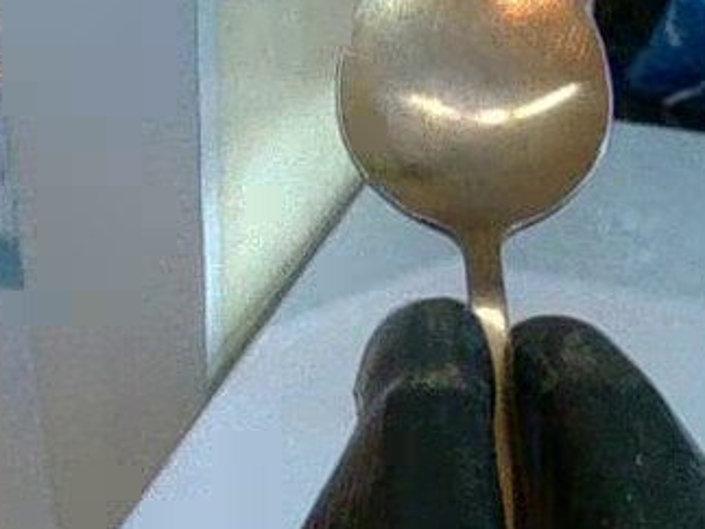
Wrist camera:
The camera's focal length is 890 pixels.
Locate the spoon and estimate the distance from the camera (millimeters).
(476, 73), 126 millimeters
